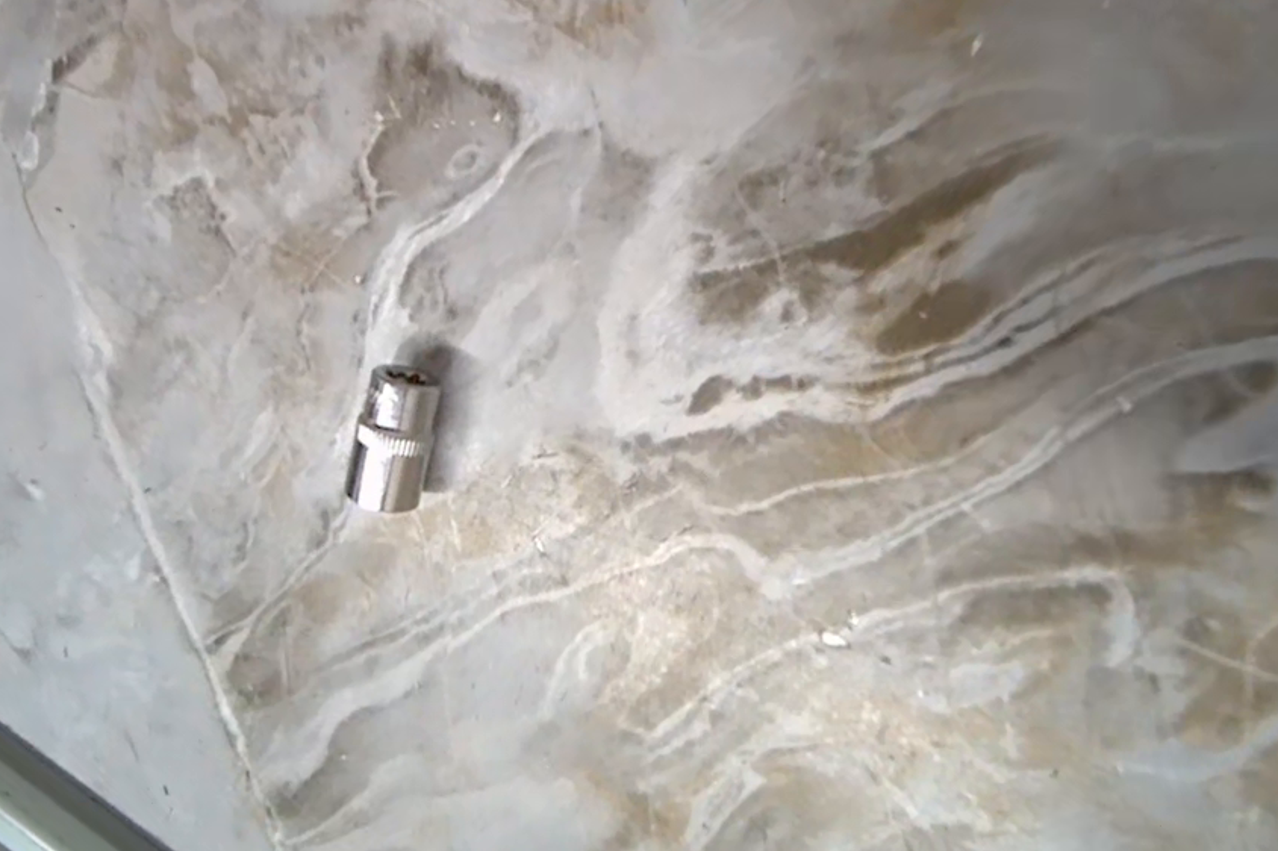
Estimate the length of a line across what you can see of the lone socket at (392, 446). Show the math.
Physical size ~ 2.8 cm
Endpoints: (383, 514), (404, 369)
Size in the image = sqrt((404 - 383)**2 + (514 - 369)**2) = 147 px
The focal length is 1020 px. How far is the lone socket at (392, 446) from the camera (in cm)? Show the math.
Depth = focal length * physical size / size in the image = 1020 * 2.8 / 147 = 19.4 cm
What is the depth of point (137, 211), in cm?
23.5
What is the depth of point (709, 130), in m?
0.19
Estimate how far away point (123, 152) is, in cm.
23.4
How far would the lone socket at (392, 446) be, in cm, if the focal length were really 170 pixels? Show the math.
Depth = focal length * physical size / size in the image = 170 * 2.8 / 147 = 3.2 cm
